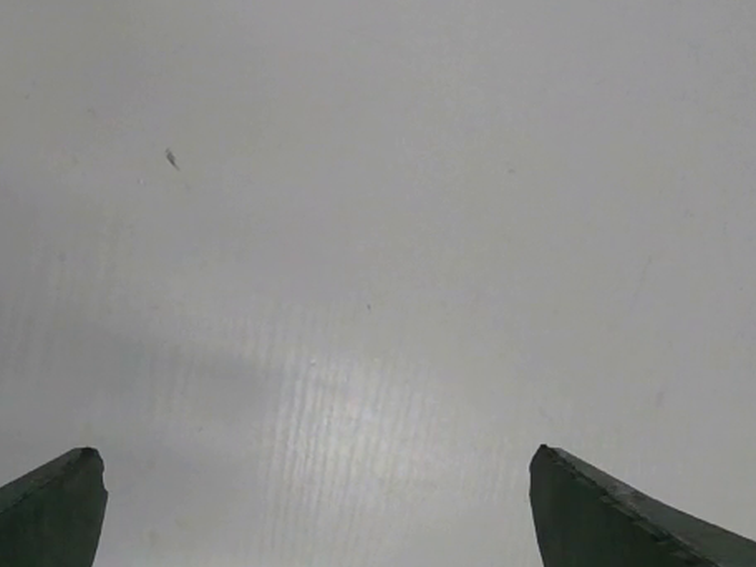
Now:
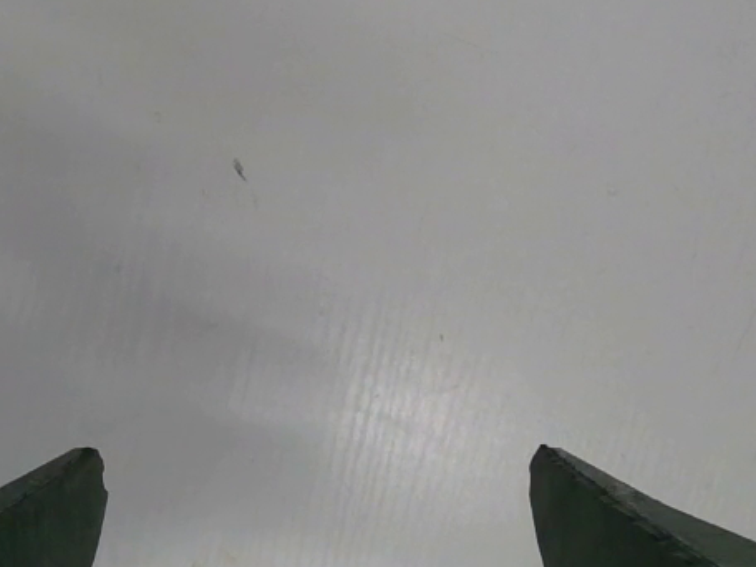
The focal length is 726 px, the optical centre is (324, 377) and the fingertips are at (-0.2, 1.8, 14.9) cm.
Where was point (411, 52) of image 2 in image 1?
[325, 47]
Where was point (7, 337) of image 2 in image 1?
out of view
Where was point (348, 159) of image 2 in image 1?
[272, 147]
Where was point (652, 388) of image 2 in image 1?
[561, 346]
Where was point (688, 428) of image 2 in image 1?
[596, 380]
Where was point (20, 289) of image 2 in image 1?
out of view
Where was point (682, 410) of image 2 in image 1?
[589, 364]
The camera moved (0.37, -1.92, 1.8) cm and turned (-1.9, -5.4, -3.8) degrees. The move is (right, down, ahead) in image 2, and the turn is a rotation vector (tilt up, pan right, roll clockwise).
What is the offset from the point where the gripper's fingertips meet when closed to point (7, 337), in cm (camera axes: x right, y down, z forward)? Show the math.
Same point in image 1: out of view, so can't triangulate
Estimated depth ≈ 22.4 cm
Right of the camera = (x - centre x) × depth / focal length = (7 - 324) × 22.4 / 726 = -9.8 cm
Down from the camera = (y - centre y) × depth / focal length = (337 - 377) × 22.4 / 726 = -1.2 cm
From the fingertips = (right, down, depth) - fingertips = (-9.8, -1.2, 22.4) - (-0.2, 1.8, 14.9) = (-9.6, -3.0, 7.5) cm
Would closing now pinch that exact spot? no
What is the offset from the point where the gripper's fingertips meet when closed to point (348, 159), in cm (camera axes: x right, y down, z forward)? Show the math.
Same point in image 1: (272, 147)
Lens distortion: small
Without the rotation = (272, 147) rotated by (1.9, 5.4, 3.8) degrees = (357, 120)
Parallax in y = 120 - 159 = -39 px
Pixels from centre = 120 - 377 = -257 px
Depth = (focal length × move down - pixels from centre × move ahead) / parallax = (726 × (-1.92) - (-257) × 1.8) / (-39) = (-1393.92 - (-462.6)) / (-39) = -931.32 / (-39) = 23.9 cm
Right of the camera = (x - centre x) × depth / focal length = (348 - 324) × 23.9 / 726 = 0.8 cm
Down from the camera = (y - centre y) × depth / focal length = (159 - 377) × 23.9 / 726 = -7.2 cm
From the fingertips = (right, down, depth) - fingertips = (0.8, -7.2, 23.9) - (-0.2, 1.8, 14.9) = (1.0, -9.0, 9.0) cm
Would closing now pinch that exact spot? no
